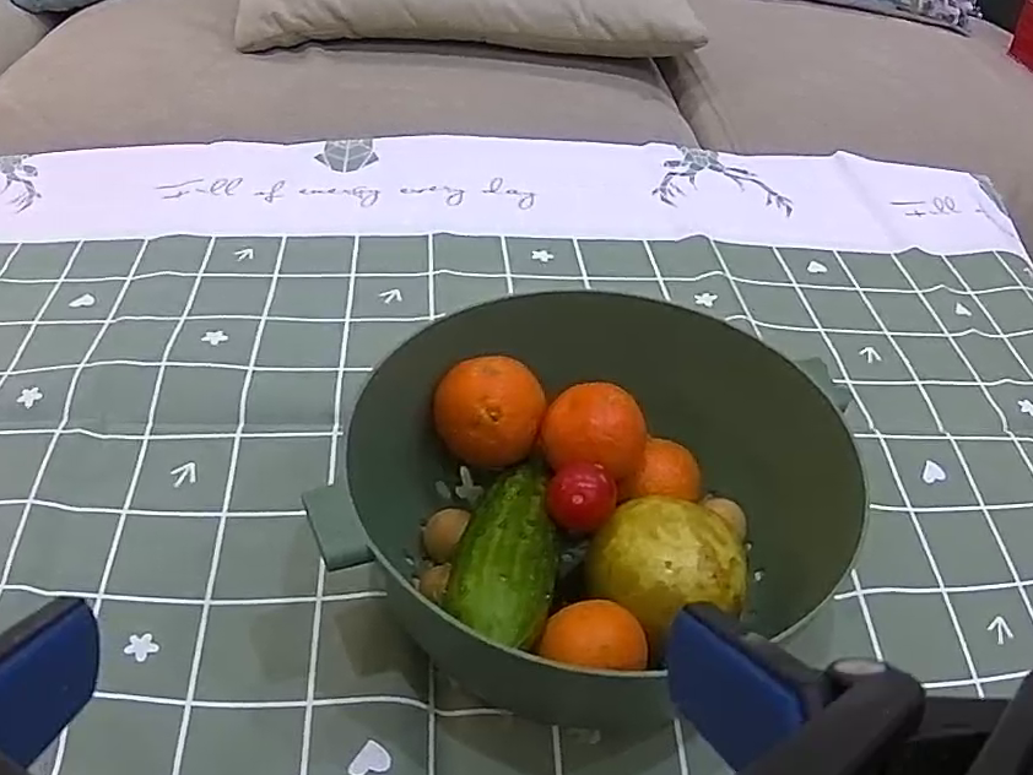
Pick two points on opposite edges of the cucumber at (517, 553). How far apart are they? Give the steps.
Real size ≈ 3.7 cm
Edges: (460, 537), (561, 565)
Size in the image = √((561 - 460)² + (565 - 537)²) = 105 px
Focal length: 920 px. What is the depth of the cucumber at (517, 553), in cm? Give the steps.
Distance = focal length · real size / size in the image = 920 · 3.7 / 105 = 32.4 cm
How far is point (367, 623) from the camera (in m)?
0.354
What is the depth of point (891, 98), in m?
0.786
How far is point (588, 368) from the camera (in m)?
0.405
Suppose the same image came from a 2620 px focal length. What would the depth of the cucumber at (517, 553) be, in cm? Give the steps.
Distance = focal length · real size / size in the image = 2620 · 3.7 / 105 = 92.3 cm
